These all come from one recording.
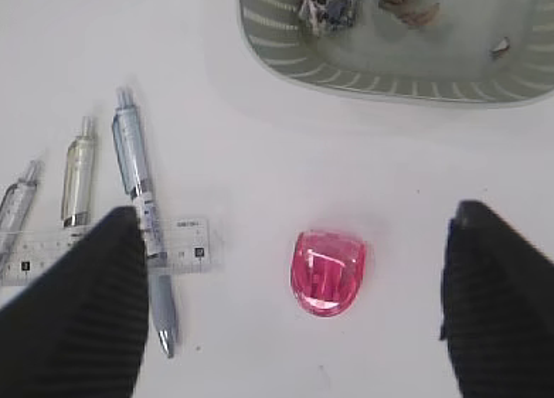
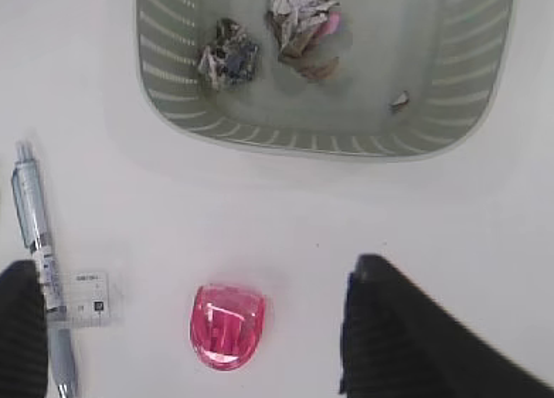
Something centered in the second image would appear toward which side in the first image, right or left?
right
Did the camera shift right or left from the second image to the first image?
left
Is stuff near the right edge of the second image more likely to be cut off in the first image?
yes
